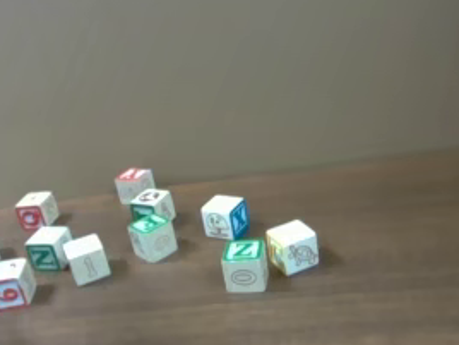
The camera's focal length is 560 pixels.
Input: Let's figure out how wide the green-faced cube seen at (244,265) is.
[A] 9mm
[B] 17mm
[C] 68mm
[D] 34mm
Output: [D] 34mm
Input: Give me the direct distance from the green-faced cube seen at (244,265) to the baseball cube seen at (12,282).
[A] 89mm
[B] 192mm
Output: [B] 192mm
